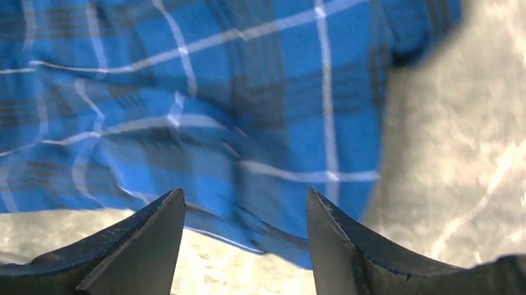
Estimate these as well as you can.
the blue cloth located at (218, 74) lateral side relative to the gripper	Left.
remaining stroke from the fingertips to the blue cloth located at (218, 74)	0.170 m.
